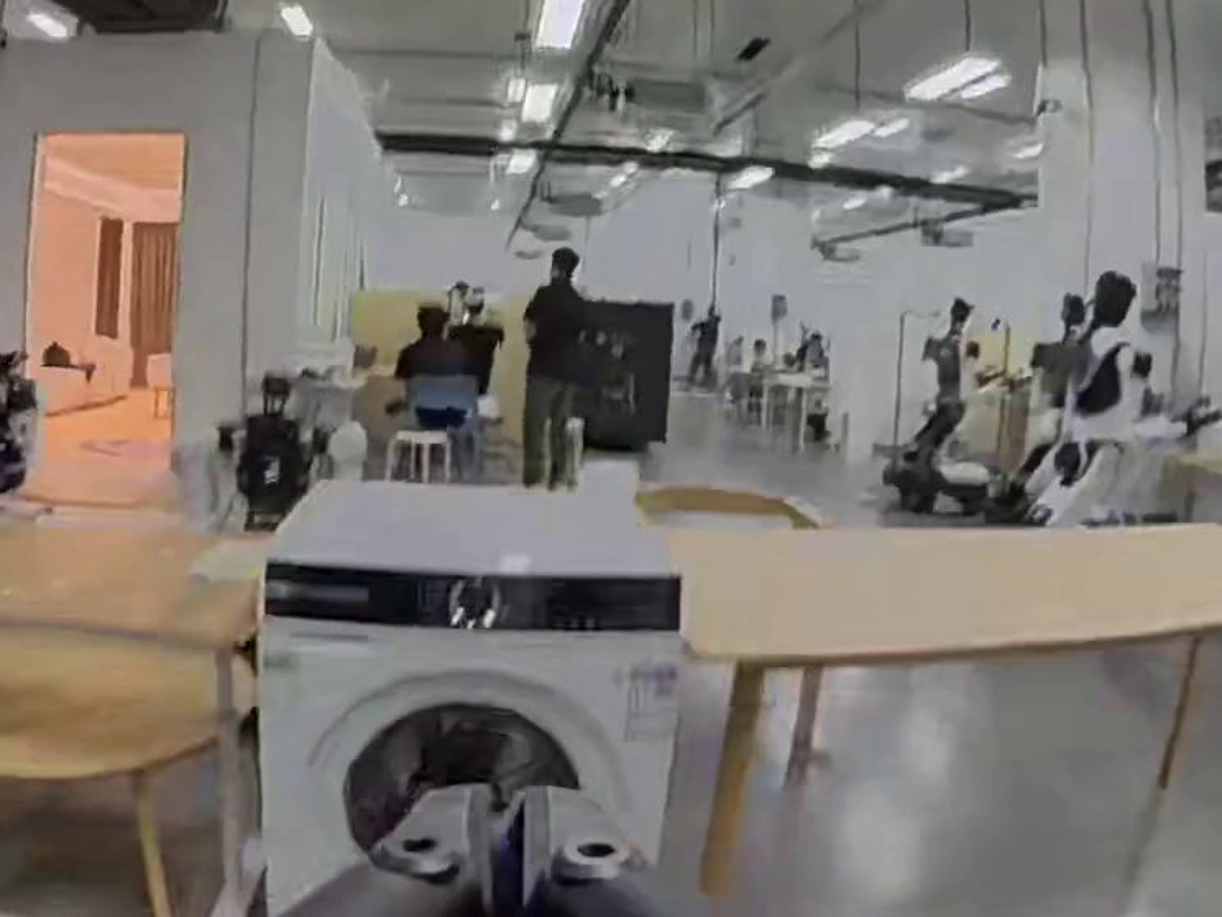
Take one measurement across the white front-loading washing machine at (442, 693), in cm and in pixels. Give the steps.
Actual size ≈ 57.9 cm
Edges: (258, 698), (675, 687)
Size in pixels = √((675 - 258)² + (698 - 687)²) = 417 px
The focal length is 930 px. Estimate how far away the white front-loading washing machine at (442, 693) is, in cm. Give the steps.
Distance from the camera = focal length · actual size / size in pixels = 930 · 57.9 / 417 = 129.1 cm
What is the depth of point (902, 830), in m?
2.032
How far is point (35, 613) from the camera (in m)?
1.231
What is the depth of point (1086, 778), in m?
2.200
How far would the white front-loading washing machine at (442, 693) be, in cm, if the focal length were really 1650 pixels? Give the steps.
Distance from the camera = focal length · actual size / size in pixels = 1650 · 57.9 / 417 = 229.1 cm
